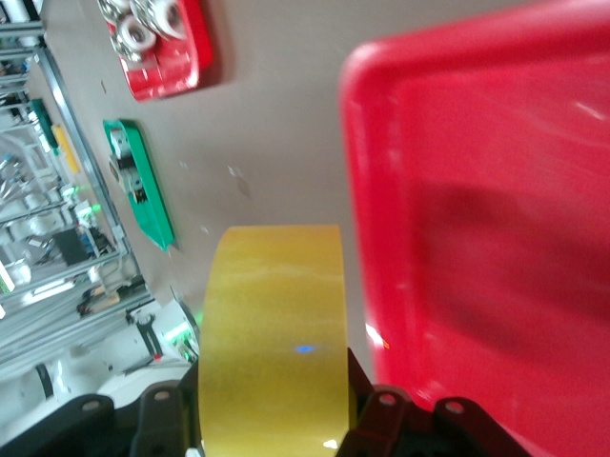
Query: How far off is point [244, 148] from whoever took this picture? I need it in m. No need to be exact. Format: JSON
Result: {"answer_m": 0.45}
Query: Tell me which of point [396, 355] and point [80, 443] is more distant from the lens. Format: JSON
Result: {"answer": "point [396, 355]"}
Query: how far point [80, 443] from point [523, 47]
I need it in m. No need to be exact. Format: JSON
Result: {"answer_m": 0.23}
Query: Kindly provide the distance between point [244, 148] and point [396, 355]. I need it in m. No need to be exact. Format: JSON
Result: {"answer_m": 0.29}
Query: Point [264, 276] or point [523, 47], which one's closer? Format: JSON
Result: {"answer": "point [264, 276]"}
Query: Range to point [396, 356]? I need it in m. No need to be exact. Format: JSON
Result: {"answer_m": 0.33}
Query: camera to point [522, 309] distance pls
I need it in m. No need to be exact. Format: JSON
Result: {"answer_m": 0.23}
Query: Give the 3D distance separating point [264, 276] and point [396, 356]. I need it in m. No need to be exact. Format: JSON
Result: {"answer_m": 0.24}
